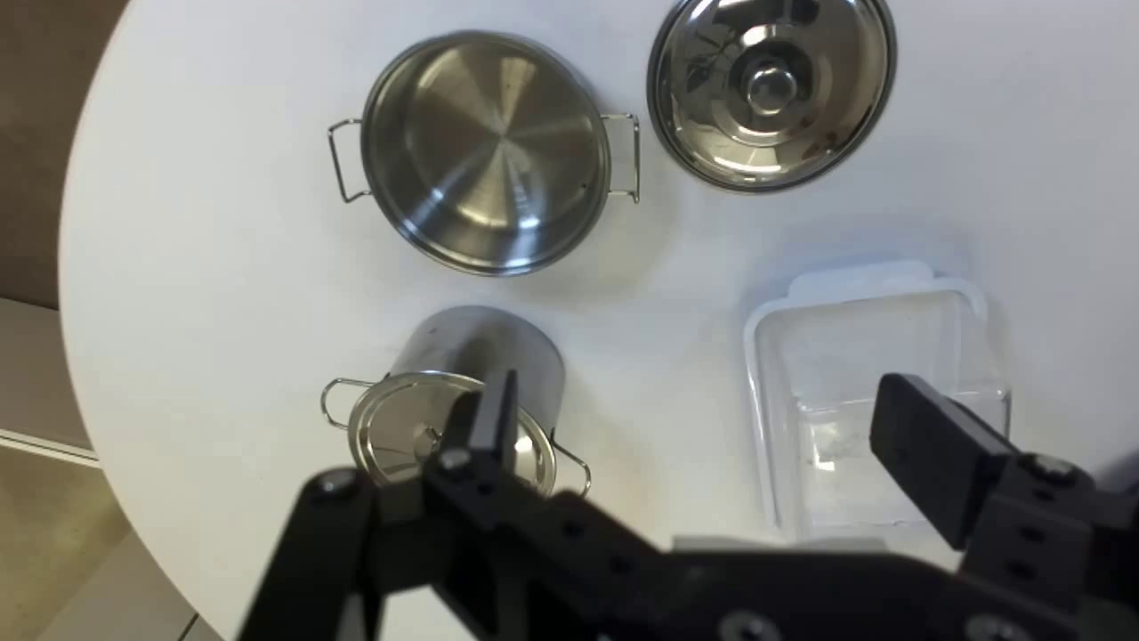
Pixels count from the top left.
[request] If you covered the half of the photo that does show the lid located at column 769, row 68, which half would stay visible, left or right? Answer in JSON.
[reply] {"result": "left"}
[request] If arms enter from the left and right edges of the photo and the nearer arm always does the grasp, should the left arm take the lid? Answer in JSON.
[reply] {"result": "no"}
